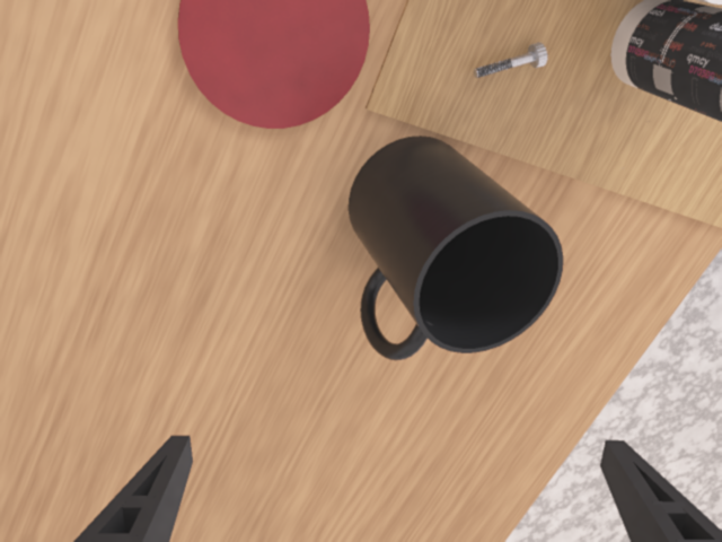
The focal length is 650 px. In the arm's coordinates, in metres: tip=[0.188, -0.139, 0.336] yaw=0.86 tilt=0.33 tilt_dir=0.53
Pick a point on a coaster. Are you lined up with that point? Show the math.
Coaster: pixel (274, 55)
Spot straight below the gripper: (236, 123)
Error right in the image ≈ 0.023 m
Error up in the image ≈ 0.038 m
Image right, in the arm's axes = (cos(yaw), sin(yaw)) = (cos(0.86), sin(0.86)) = (0.652, 0.758)
Image up, in the arm's axes = (-sin(yaw), cos(yaw)) = (-0.758, 0.652)
Move = error right * image right + error up * image up = 0.023 * (0.652, 0.758) + 0.038 * (-0.758, 0.652) = (-0.014, 0.042) m
New position = tip + move = (0.188, -0.139) + (-0.014, 0.042) = (0.174, -0.097) m
Length of the move = sqrt((-0.014)^2 + 0.042^2) = 0.044 m
Lined up (within 0.02 m)? 0.044 >= 0.02, so no
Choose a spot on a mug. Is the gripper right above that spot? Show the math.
Mug: pixel (469, 270)
Spot straight below the gripper: (236, 123)
Error right in the image ≈ 0.135 m
Error up in the image ≈ -0.092 m
Image right, in the arm's axes = (cos(yaw), sin(yaw)) = (cos(0.86), sin(0.86)) = (0.652, 0.758)
Image up, in the arm's axes = (-sin(yaw), cos(yaw)) = (-0.758, 0.652)
Move = error right * image right + error up * image up = 0.135 * (0.652, 0.758) + (-0.092) * (-0.758, 0.652) = (0.158, 0.042) m
New position = tip + move = (0.188, -0.139) + (0.158, 0.042) = (0.346, -0.097) m
Length of the move = sqrt(0.158^2 + 0.042^2) = 0.163 m
Lined up (within 0.02 m)? 0.163 >= 0.02, so no
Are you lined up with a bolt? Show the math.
Bolt: pixel (531, 58)
Spot straight below the gripper: (236, 123)
Error right in the image ≈ 0.180 m
Error up in the image ≈ 0.031 m
Image right, in the arm's axes = (cos(yaw), sin(yaw)) = (cos(0.86), sin(0.86)) = (0.652, 0.758)
Image up, in the arm's axes = (-sin(yaw), cos(yaw)) = (-0.758, 0.652)
Move = error right * image right + error up * image up = 0.180 * (0.652, 0.758) + 0.031 * (-0.758, 0.652) = (0.094, 0.157) m
New position = tip + move = (0.188, -0.139) + (0.094, 0.157) = (0.282, 0.018) m
Length of the move = sqrt(0.094^2 + 0.157^2) = 0.183 m
Lined up (within 0.02 m)? 0.183 >= 0.02, so no
